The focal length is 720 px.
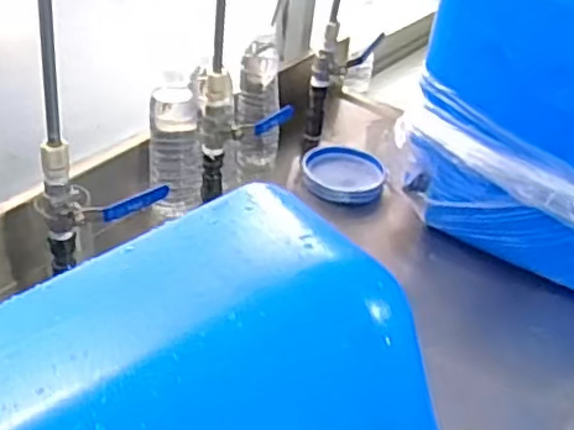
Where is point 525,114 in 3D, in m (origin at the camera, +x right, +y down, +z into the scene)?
(0.261, -0.111, 0.801)

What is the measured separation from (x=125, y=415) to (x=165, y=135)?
639 millimetres

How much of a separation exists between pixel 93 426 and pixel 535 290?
731 mm

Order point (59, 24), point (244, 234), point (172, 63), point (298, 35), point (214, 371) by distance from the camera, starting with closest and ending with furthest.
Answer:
point (214, 371)
point (244, 234)
point (59, 24)
point (172, 63)
point (298, 35)

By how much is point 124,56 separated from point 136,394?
724 mm

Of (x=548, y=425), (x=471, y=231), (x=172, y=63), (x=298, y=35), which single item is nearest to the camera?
(x=548, y=425)

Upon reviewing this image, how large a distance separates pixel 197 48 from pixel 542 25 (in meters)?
0.511

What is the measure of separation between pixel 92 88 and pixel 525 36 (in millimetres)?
522

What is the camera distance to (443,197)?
93.6 centimetres

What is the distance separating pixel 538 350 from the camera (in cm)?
84.8

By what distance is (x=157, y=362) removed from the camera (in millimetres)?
303

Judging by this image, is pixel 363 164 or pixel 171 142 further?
pixel 363 164

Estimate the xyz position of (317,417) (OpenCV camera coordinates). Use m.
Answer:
(0.013, 0.087, 0.314)

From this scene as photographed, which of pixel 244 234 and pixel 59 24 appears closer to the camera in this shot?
pixel 244 234

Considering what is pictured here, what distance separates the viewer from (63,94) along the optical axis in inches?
34.33

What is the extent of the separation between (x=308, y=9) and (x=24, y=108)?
54.5 centimetres

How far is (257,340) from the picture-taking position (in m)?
0.311

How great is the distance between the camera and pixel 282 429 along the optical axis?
1.013 feet

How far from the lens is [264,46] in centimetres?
97.9

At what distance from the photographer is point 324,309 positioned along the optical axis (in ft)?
1.040

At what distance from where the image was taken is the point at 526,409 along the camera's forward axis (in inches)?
30.66

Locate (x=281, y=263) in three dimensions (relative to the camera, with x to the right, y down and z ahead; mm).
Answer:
(-3, 23, 340)

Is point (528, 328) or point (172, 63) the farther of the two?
point (172, 63)
